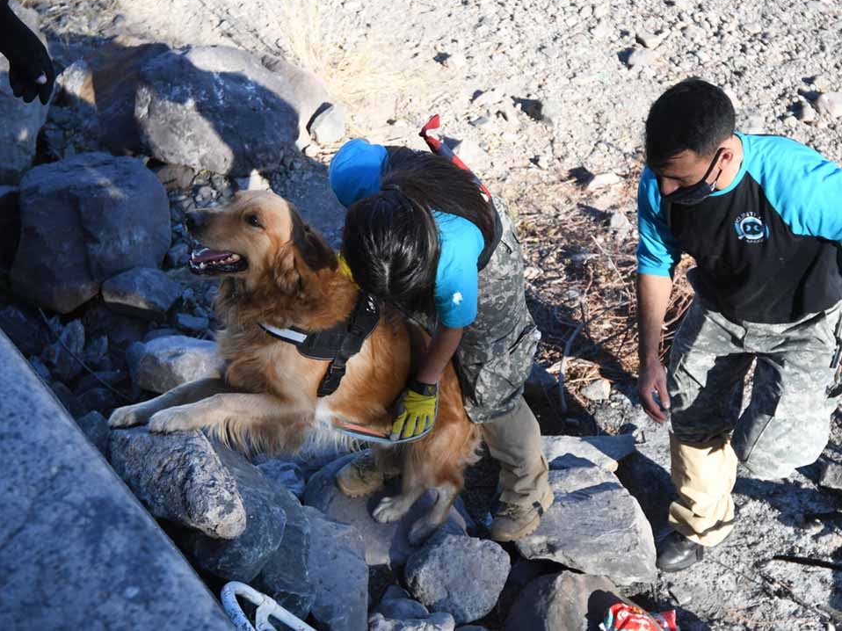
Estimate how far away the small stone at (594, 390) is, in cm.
509.0
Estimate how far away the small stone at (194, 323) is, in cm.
527.7
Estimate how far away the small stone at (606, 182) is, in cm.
664.1
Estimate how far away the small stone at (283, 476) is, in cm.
444.9
